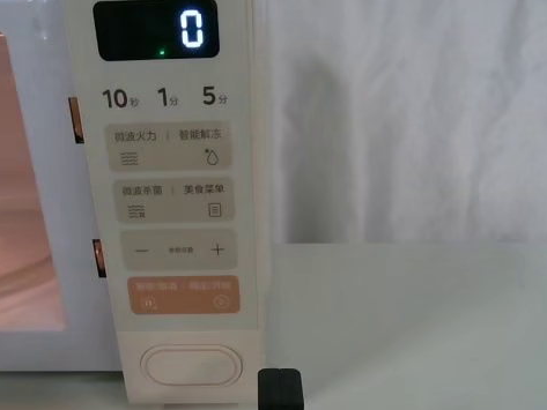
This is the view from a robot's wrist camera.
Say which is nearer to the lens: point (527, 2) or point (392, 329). Point (392, 329)
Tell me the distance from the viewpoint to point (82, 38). 19.4 cm
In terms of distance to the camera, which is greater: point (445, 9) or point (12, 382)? Point (445, 9)
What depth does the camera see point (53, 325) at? 27.8 cm
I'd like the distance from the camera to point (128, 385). 25.6 cm
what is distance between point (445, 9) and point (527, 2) 8.5 cm
